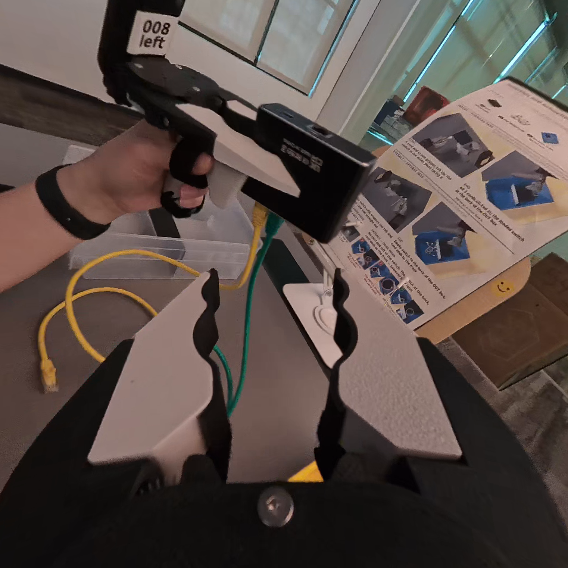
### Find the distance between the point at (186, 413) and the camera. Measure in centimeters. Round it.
7 cm

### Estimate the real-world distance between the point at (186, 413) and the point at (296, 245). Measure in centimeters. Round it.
79 cm

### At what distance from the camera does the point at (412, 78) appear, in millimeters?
3857 mm

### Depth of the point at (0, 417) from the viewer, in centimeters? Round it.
29 cm

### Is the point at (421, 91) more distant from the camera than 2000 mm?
yes

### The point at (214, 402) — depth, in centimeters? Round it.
7 cm

